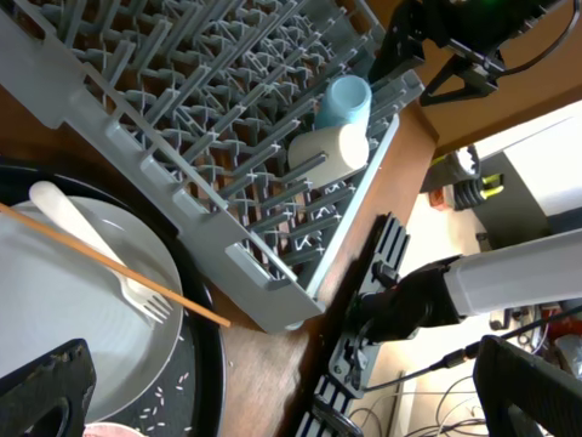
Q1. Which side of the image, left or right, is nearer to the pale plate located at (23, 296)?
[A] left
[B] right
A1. A

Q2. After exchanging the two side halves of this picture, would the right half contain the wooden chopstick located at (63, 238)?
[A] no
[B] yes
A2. B

